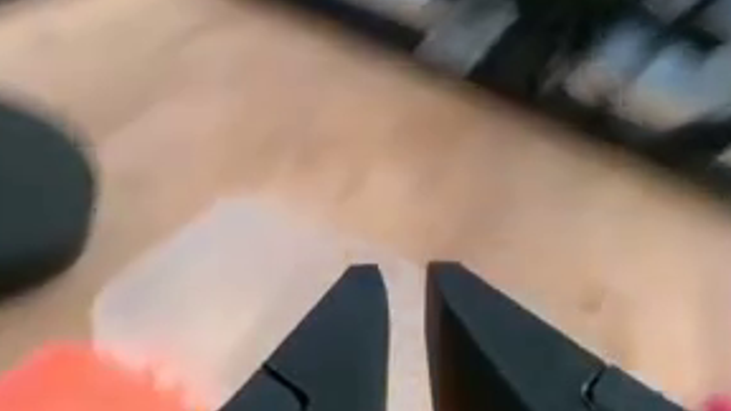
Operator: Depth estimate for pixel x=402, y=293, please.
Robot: approximately 43.5 cm
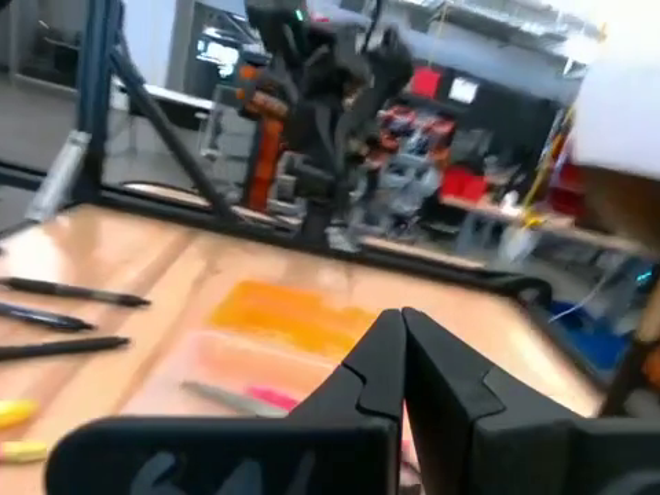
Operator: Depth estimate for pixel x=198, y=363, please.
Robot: approximately 37.8 cm
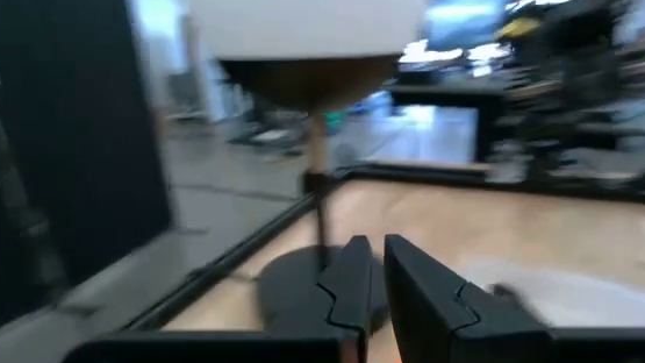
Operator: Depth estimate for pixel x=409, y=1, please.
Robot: approximately 26.7 cm
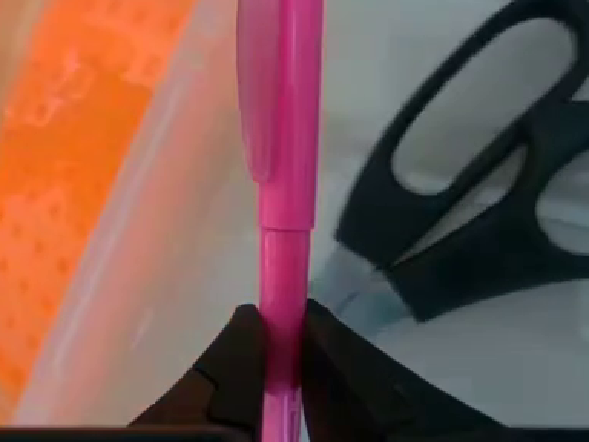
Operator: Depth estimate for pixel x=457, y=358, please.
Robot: approximately 12.2 cm
